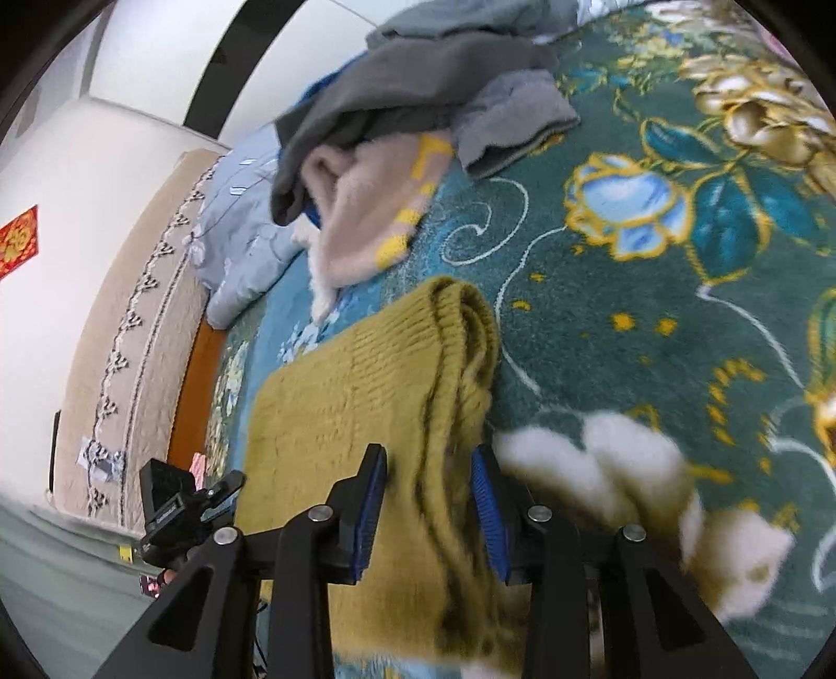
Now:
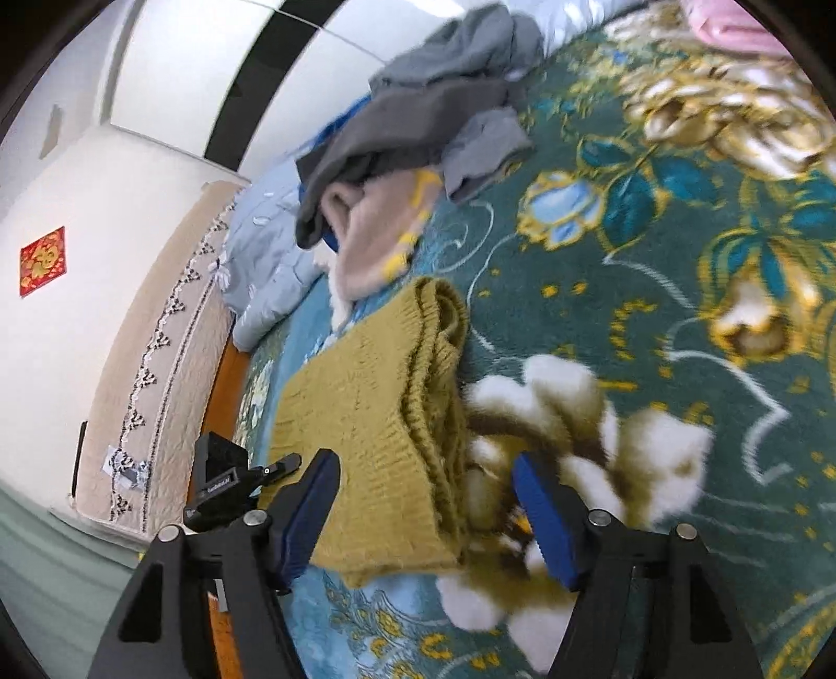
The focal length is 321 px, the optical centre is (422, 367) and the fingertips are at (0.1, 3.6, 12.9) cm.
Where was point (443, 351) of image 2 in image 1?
[472, 401]
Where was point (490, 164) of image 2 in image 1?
[522, 134]
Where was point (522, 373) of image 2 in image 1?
[583, 435]
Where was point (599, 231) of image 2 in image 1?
[688, 249]
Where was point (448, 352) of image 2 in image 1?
[478, 401]
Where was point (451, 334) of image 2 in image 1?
[479, 368]
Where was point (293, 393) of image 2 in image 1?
[268, 402]
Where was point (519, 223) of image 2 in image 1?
[568, 215]
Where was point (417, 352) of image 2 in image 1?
[434, 394]
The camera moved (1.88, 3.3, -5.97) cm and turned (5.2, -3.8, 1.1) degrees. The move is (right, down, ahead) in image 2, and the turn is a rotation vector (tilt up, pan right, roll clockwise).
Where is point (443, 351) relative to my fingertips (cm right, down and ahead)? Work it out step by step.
Same point in image 1: (472, 401)
Lens distortion: small
Corrected for the turn = (472, 401) rotated by (-5.2, 3.8, -1.1) degrees = (496, 430)
Shift in y = 430 - 351 = 79 px
Pixels from centre = 430 - 367 = 63 px
Depth = (focal length * move down - pixels from centre * move ahead) / shift = (321 * 3.3 - 63 * (-5.97)) / 79 = (1059.3 - (-376.11)) / 79 = 1435.41 / 79 = 18.2 cm
Right of the camera = (x - centre x) * depth / focal length = (443 - 422) * 18.2 / 321 = 1.2 cm
Down from the camera = (y - centre y) * depth / focal length = (351 - 367) * 18.2 / 321 = -0.9 cm
From the fingertips = (right, down, depth) - fingertips = (1.2, -0.9, 18.2) - (0.1, 3.6, 12.9) = (1.1, -4.5, 5.3) cm
Between the fingers? no
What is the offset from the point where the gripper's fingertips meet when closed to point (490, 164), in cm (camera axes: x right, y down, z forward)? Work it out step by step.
Same point in image 1: (522, 134)
Lens distortion: too large to triangulate
Depth by eye ≈ 24.8 cm
Right of the camera ≈ 6.3 cm
Down from the camera ≈ -18.8 cm
From the fingertips = (right, down, depth) - fingertips = (6.3, -18.8, 24.8) - (0.1, 3.6, 12.9) = (6.2, -22.4, 11.9) cm
Between the fingers? no
